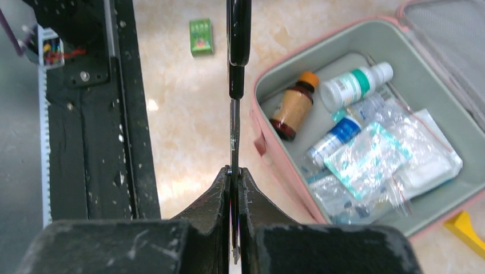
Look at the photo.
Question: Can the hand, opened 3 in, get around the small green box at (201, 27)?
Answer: yes

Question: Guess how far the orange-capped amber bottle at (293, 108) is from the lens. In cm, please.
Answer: 33.5 cm

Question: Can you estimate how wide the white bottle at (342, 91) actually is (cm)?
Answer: 3.9 cm

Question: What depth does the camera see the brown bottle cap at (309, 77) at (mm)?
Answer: 353 mm

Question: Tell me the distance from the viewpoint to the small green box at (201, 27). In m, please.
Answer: 0.405 m

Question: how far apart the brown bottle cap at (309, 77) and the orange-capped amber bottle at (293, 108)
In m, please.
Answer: 0.056 m

